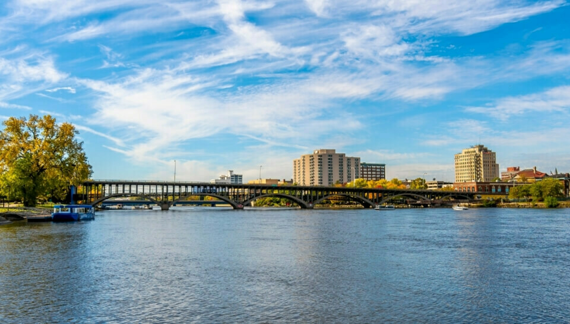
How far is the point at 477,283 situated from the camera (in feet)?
95.3

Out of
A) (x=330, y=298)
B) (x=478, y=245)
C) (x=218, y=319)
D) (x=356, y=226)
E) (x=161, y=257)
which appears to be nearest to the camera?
(x=218, y=319)

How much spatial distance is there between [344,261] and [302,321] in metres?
17.2

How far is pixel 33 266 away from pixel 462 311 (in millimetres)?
28417

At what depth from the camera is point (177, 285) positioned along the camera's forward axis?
2841 centimetres

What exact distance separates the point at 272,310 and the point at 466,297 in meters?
10.4

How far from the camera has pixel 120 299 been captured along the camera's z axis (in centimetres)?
2492

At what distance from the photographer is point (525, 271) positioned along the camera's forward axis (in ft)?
108

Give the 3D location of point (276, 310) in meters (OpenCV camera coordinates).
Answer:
(-0.38, 6.92, 22.81)

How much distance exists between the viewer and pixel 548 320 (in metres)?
21.1

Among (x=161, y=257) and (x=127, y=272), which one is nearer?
(x=127, y=272)

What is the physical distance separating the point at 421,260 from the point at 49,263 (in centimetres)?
2823

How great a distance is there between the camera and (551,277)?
31.0m

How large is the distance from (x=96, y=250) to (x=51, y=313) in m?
23.0

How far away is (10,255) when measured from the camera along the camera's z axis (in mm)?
39125

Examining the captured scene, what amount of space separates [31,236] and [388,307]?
4687 centimetres

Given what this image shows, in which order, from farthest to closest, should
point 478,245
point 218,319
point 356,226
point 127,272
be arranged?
point 356,226 → point 478,245 → point 127,272 → point 218,319

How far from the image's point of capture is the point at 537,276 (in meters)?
31.4

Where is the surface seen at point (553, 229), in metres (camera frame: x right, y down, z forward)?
(38.49, 9.63, 69.94)

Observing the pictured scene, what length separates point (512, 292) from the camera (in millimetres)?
26688

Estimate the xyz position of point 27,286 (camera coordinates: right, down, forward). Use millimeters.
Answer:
(-14539, 7010, 27516)

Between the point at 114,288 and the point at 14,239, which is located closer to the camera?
the point at 114,288

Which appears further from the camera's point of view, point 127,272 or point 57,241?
point 57,241
